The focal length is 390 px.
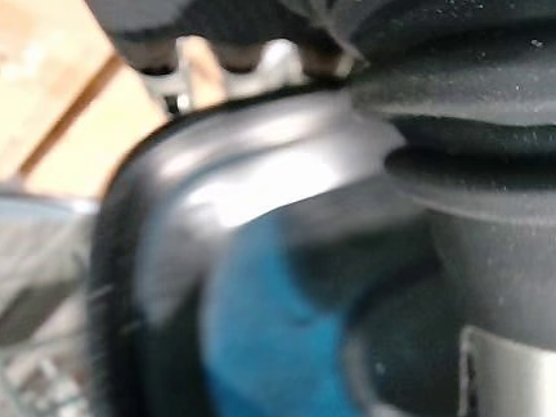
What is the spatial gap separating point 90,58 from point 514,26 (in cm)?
41.1

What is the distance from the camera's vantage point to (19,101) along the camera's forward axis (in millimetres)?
366

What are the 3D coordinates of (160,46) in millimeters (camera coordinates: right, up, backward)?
(-32, 43, -110)

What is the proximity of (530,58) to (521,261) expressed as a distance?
0.099ft

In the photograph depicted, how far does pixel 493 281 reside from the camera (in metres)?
0.069

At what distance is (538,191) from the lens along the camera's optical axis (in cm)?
5.8

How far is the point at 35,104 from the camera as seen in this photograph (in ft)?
1.254

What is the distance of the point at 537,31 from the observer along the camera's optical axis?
0.177 feet

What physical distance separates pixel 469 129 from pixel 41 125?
44.3 centimetres

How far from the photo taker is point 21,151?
1.349 ft

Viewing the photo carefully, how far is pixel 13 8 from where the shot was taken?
305mm

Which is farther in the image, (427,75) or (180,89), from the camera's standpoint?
(180,89)

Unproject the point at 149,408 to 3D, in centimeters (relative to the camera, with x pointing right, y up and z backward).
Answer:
(-4.2, -6.5, -12.1)

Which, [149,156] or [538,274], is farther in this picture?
[149,156]

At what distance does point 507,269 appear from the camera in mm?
66

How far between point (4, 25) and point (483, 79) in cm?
36.9

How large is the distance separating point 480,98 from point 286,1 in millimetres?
42

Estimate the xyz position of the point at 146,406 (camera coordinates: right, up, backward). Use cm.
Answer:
(-4.3, -6.4, -12.0)

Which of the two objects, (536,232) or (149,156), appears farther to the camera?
(149,156)

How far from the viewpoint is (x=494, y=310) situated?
7.1cm

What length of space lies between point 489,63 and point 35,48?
0.387m
